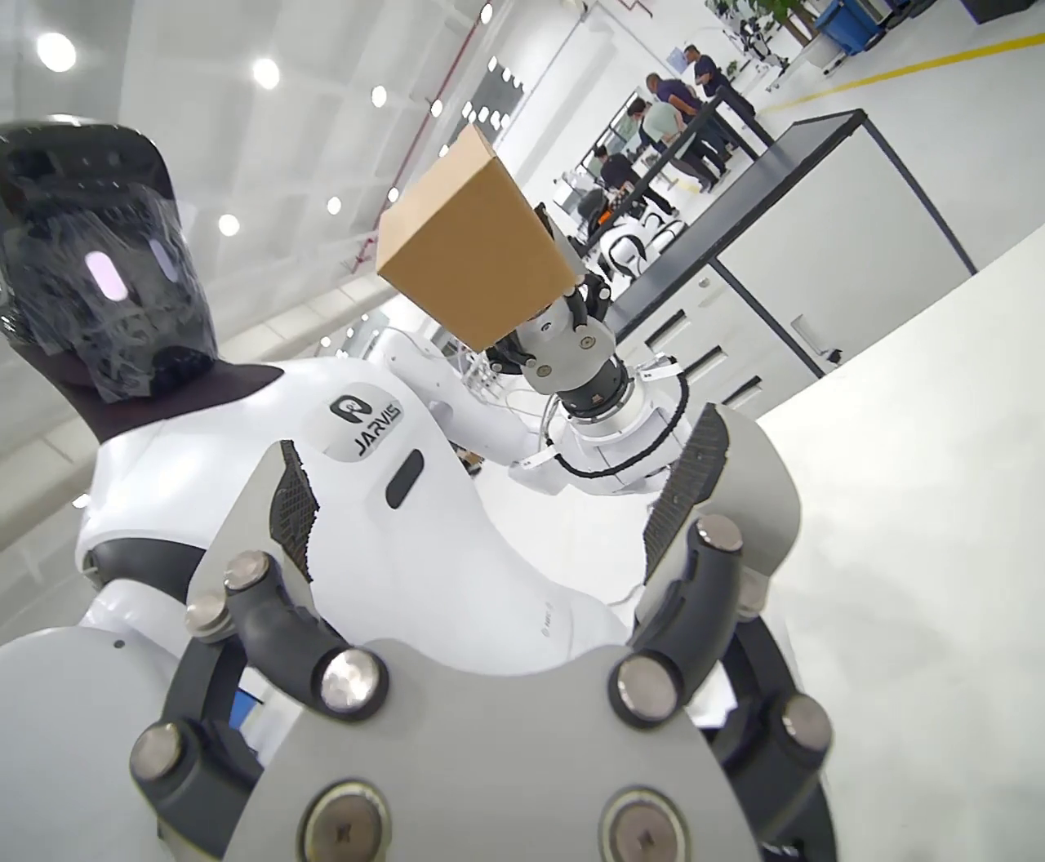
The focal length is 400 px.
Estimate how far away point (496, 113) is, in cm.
613.8
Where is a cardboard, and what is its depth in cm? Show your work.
Position in the image: (462, 243)
Opposite edges: (399, 290), (527, 202)
Span in pixels = √((527 - 399)² + (290 - 202)²) = 155 px
Actual span ≈ 8.0 cm
Distance from the camera = focal length × actual span / span in pixels = 400 × 8.0 / 155 = 20.6 cm
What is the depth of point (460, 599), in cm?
36.5
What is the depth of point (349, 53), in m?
4.093
